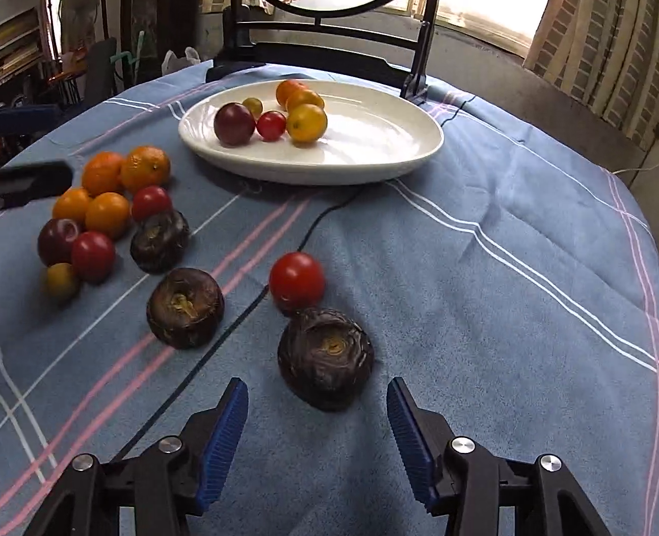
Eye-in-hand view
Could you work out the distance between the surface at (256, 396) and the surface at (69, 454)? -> approximately 104 mm
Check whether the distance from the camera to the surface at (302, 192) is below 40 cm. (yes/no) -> yes
